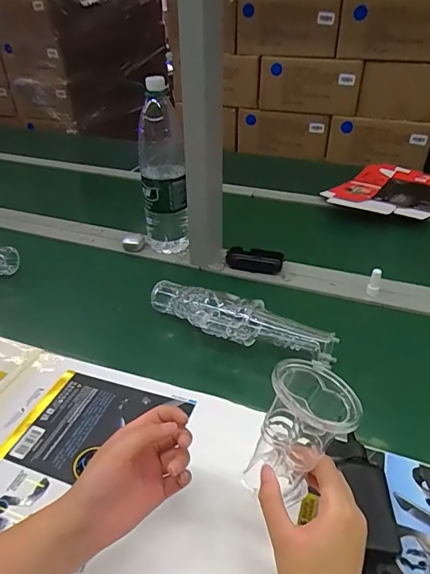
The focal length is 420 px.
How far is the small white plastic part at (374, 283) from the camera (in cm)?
74.5
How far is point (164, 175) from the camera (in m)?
0.776
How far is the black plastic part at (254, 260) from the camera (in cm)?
83.6
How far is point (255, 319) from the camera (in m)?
0.608
